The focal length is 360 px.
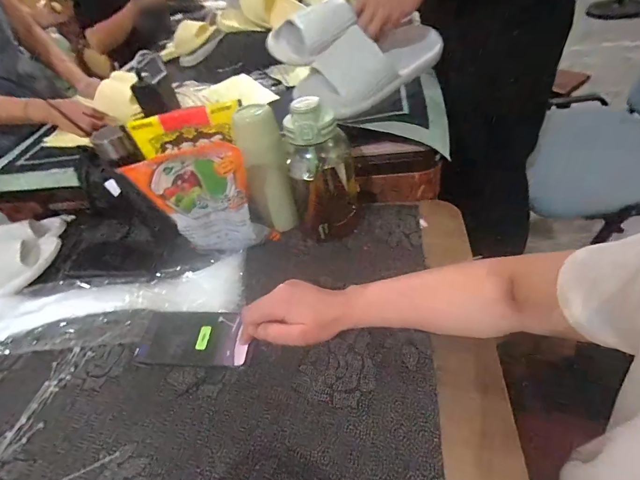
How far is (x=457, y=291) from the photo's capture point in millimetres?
414

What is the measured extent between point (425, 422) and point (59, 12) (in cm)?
226.6

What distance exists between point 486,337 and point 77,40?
2234mm

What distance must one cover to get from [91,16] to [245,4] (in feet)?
3.755

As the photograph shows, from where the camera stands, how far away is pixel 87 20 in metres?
1.663

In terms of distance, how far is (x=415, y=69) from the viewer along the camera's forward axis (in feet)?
2.006

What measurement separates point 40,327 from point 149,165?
0.301 metres

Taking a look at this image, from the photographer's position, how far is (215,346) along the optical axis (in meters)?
0.472

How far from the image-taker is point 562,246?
1345mm

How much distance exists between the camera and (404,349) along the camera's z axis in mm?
432

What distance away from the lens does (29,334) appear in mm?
534

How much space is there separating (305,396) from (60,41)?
213.9 centimetres

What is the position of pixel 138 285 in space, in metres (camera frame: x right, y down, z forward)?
(-0.289, 0.072, 0.573)

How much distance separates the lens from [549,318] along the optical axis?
0.381 m

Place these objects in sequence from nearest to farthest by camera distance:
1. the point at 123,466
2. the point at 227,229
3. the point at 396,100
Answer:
the point at 123,466
the point at 227,229
the point at 396,100

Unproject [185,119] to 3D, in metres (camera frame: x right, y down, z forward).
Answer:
(-0.200, -0.179, 0.536)

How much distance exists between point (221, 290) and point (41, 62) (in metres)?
0.871

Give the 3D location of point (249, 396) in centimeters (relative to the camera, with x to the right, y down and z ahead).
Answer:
(-8.3, 18.5, 42.5)

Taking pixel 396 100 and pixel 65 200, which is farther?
pixel 65 200

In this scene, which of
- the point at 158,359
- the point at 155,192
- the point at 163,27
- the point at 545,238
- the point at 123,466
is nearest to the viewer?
the point at 123,466

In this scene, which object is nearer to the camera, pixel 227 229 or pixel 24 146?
pixel 227 229

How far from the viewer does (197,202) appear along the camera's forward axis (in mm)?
547

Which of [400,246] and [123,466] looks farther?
[400,246]
